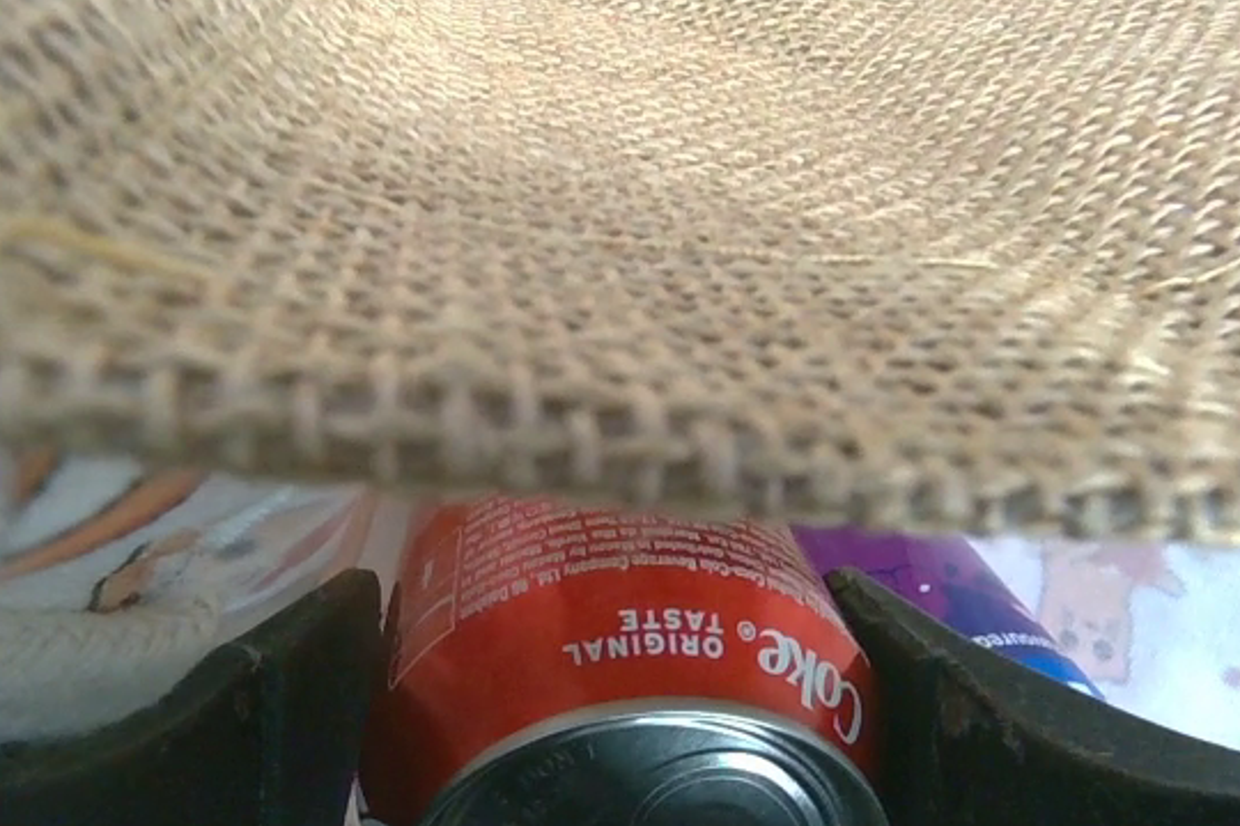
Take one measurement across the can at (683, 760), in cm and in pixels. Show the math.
Actual size ~ 5.9 cm
Endpoints: (361, 760), (873, 760)
Apparent size = 873 - 361 = 512 px
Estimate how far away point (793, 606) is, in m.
0.11
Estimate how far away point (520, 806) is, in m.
0.10
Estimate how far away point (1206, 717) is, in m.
0.16
